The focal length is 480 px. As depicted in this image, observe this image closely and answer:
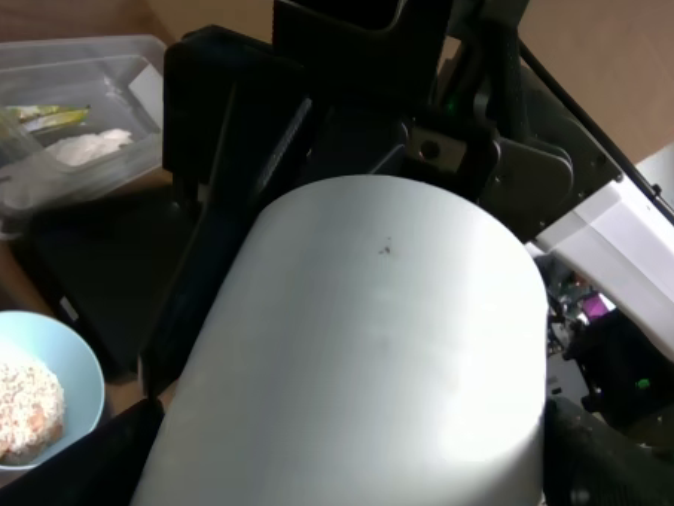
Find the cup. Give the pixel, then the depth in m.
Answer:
[372, 356], 0.074 m

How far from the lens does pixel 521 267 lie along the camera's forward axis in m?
0.099

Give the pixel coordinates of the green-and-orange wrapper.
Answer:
(30, 119)

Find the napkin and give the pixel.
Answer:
[67,154]

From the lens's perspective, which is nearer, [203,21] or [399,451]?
[399,451]

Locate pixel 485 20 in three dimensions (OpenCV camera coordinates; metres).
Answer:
(0.059, -0.092, 0.188)

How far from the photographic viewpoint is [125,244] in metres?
0.556

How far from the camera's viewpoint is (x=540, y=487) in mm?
82

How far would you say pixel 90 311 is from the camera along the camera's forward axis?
0.459 meters

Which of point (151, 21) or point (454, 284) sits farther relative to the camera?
point (151, 21)

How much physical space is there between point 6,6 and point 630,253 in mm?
746

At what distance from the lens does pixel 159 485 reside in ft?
0.237

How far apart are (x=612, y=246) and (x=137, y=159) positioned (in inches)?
21.45

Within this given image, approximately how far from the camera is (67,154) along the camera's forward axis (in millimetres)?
538

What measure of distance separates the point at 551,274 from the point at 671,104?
684 millimetres

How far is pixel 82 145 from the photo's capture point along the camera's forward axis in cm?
55.7

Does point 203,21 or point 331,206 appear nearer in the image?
point 331,206

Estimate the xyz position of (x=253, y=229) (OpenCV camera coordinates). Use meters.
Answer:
(-0.018, -0.005, 0.103)

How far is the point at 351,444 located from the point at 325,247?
0.035m

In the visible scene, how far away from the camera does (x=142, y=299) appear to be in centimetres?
52.9
